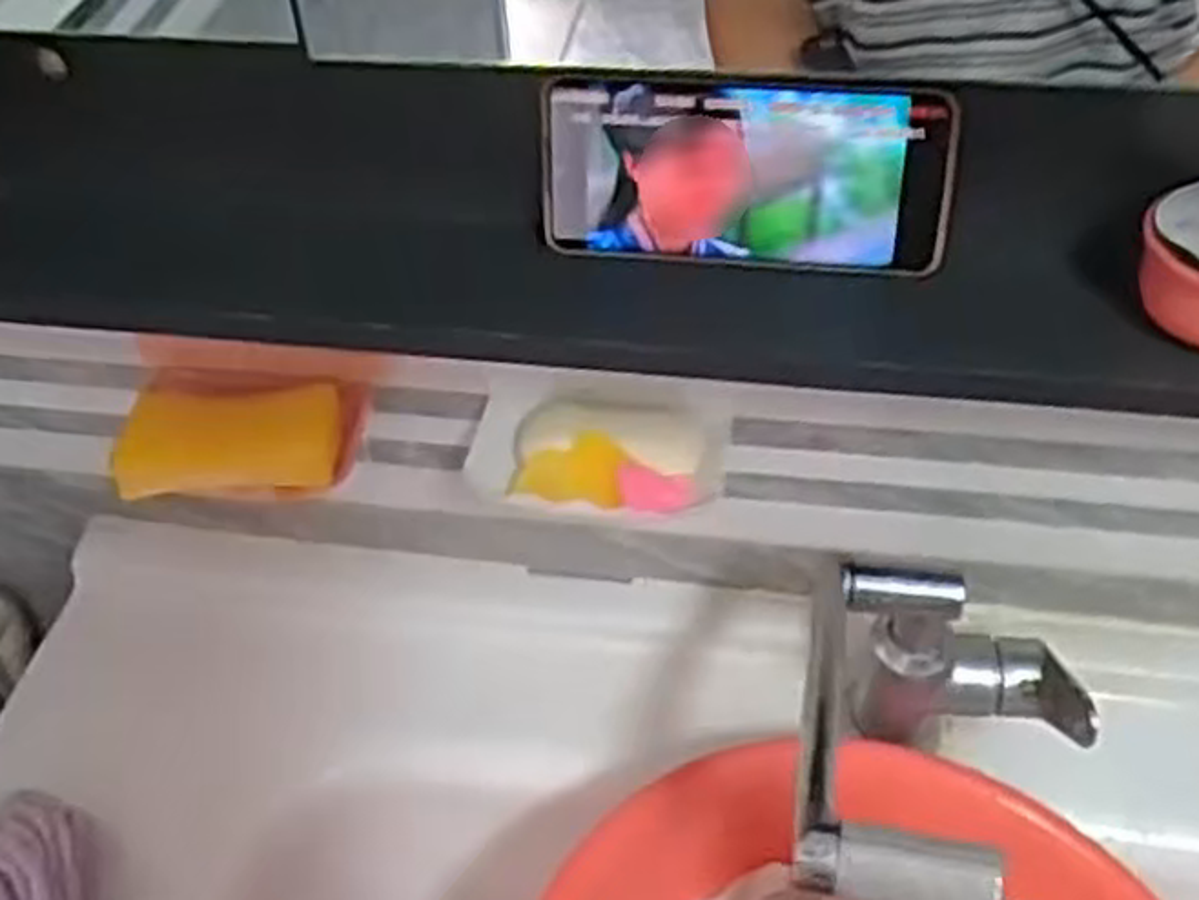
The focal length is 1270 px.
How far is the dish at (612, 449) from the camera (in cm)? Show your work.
Edges: (469, 448), (723, 454)
Actual size across the line of sight ≈ 12.9 cm
Size in pixels = √((723 - 469)² + (454 - 448)²) = 254 px
Distance = focal length · actual size / size in pixels = 1270 · 12.9 / 254 = 64.5 cm
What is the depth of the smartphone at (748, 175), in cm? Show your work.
Edges: (543, 160), (954, 184)
Actual size across the line of sight ≈ 17.0 cm
Size in pixels = √((954 - 543)² + (184 - 160)²) = 412 px
Distance = focal length · actual size / size in pixels = 1270 · 17.0 / 412 = 52.4 cm
